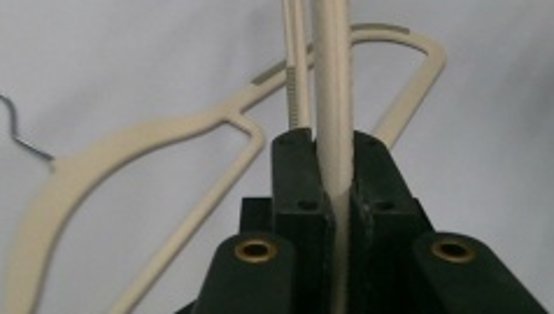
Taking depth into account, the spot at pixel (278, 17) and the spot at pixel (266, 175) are 125 millimetres apart.
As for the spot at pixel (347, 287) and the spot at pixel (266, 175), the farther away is the spot at pixel (266, 175).
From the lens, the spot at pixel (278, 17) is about 329 millimetres away.
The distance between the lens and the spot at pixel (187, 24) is 313 millimetres.
